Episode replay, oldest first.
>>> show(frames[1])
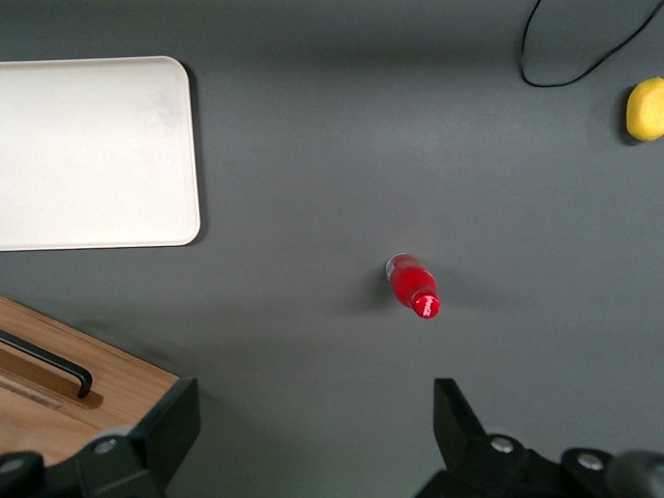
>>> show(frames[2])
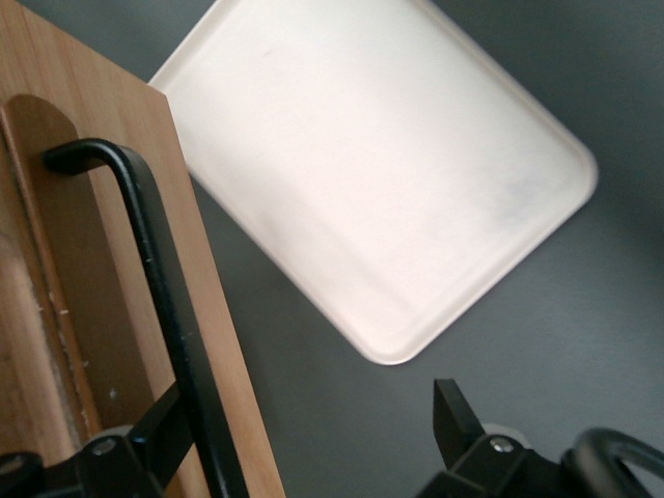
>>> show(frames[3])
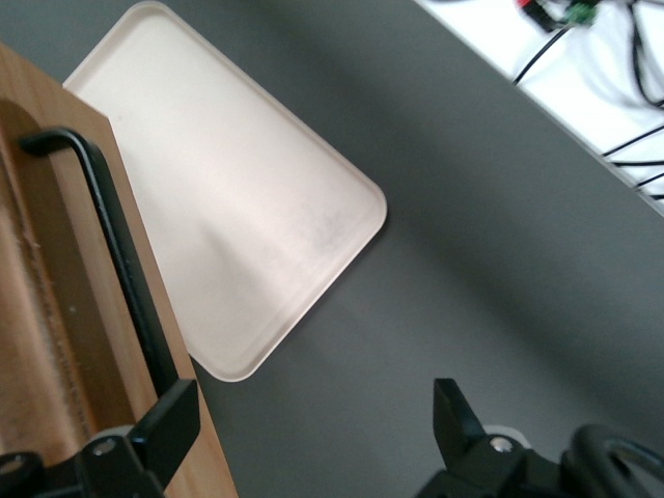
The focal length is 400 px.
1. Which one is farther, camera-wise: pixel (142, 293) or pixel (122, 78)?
pixel (122, 78)
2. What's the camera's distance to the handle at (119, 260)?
18.3 cm
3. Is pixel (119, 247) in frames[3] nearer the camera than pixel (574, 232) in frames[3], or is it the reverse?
pixel (119, 247) in frames[3]
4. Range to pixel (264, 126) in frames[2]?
39.8 cm
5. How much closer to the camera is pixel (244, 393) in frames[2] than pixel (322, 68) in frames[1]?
35.0 cm
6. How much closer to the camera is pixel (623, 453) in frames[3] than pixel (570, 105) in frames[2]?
26.1 cm
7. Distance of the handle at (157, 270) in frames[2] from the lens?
13.0 cm
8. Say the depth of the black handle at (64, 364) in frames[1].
50.9 cm
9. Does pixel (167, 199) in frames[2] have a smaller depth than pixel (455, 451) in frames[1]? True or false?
false
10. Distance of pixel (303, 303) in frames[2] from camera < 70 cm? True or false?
true
